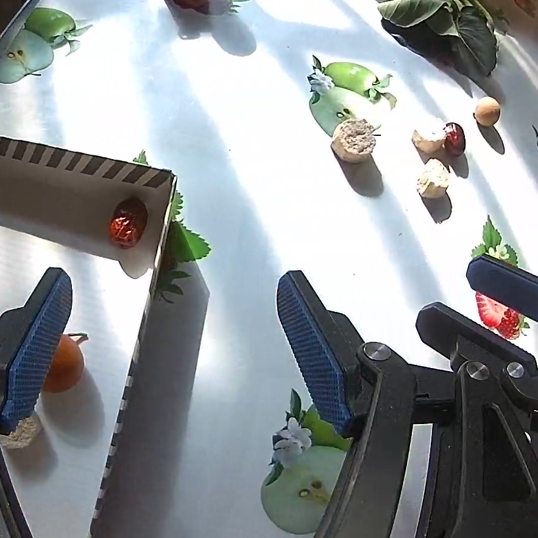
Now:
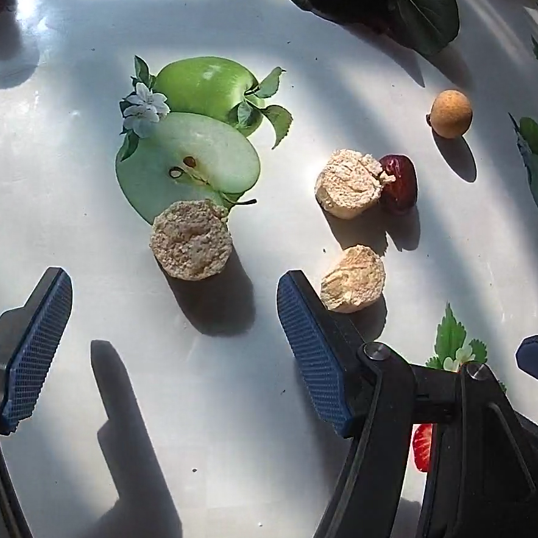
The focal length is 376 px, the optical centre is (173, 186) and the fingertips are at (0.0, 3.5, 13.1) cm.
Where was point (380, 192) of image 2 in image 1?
[445, 137]
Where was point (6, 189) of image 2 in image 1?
[245, 109]
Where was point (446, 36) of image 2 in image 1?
[488, 69]
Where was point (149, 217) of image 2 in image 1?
[329, 132]
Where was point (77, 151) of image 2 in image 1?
[286, 96]
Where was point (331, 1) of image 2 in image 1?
[418, 42]
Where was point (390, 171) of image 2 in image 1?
[449, 129]
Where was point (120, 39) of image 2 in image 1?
[303, 45]
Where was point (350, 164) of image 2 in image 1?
[429, 123]
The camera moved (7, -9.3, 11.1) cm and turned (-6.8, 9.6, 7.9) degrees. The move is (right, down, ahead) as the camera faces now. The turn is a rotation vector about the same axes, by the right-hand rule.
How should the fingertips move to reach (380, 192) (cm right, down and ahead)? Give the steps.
In image 1: (445, 137)
Lens distortion: too large to triangulate
Estimated depth ≈ 14.2 cm
Right of the camera ≈ 8.8 cm
Down from the camera ≈ 0.3 cm
Offset = (right, down, depth) − fingertips = (8.8, 0.3, 14.2) − (0.0, 3.5, 13.1) = (8.8, -3.2, 1.1) cm
Between the fingers? no
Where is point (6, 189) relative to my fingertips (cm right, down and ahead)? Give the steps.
In image 1: (245, 109)
Lens distortion: too large to triangulate
Estimated depth ≈ 15.0 cm
Right of the camera ≈ -7.2 cm
Down from the camera ≈ 0.1 cm
Offset = (right, down, depth) − fingertips = (-7.2, 0.1, 15.0) − (0.0, 3.5, 13.1) = (-7.2, -3.4, 1.9) cm
Between the fingers? no
